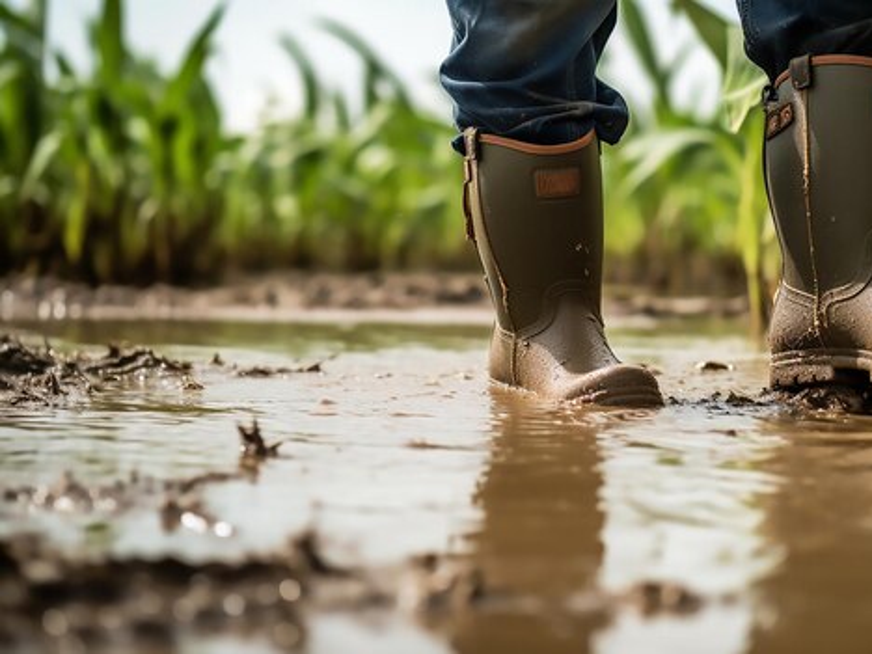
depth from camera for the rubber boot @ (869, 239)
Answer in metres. Relative to the camera, the rubber boot @ (869, 239) sits at a depth of 2.34 metres.
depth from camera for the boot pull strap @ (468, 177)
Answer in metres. Relative to the camera, the boot pull strap @ (468, 177) sits at a depth of 2.53 metres.
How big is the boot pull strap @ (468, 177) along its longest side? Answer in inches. End to end, the boot pull strap @ (468, 177) spans about 5 inches.
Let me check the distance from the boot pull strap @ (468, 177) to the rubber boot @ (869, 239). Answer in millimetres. The straight-line distance between the boot pull strap @ (468, 177) and the rubber boot @ (869, 239) is 485 millimetres.
